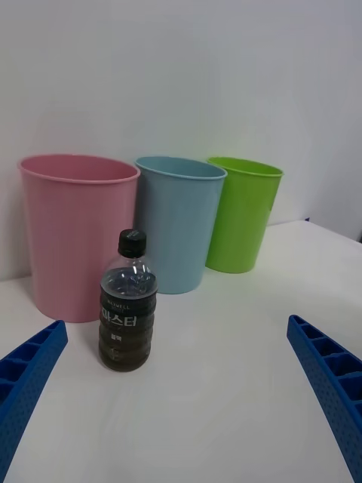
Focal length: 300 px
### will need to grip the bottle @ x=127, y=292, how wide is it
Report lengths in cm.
6.4 centimetres

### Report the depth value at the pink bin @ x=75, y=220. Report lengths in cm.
37.3 centimetres

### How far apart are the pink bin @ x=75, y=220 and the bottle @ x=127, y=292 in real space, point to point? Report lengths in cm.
12.0 centimetres

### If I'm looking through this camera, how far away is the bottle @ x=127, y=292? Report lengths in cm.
32.7 centimetres

